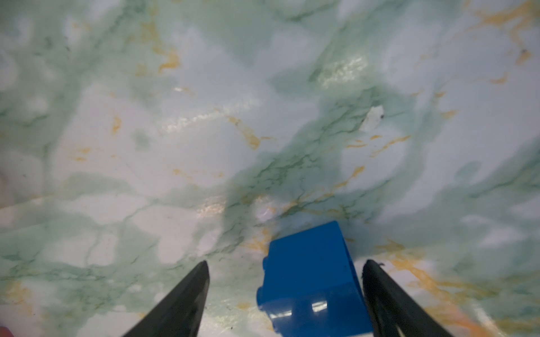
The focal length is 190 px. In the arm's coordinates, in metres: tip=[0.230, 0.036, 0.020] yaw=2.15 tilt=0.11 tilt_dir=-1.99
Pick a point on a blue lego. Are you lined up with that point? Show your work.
Blue lego: at (310, 277)
Going straight down, the gripper lands at: (282, 271)
Error right in the image ≈ 0.012 m
Error up in the image ≈ 0.014 m (measured in the arm's xy plane; from this camera angle, the point appears below the landing spot)
Image right, in the arm's axes = (cos(yaw), sin(yaw)) = (cos(2.15), sin(2.15)) = (-0.547, 0.837)
Image up, in the arm's axes = (-sin(yaw), cos(yaw)) = (-0.837, -0.547)
Move = error right · image right + error up · image up = 0.012 · (-0.547, 0.837) + 0.014 · (-0.837, -0.547) = (-0.018, 0.002) m
New position = tip + move = (0.230, 0.036) + (-0.018, 0.002) = (0.212, 0.038) m
Length of the move = √((-0.018)² + 0.002²) = 0.018 m
Lined up (within 0.02 m)? 0.018 < 0.02, so yes
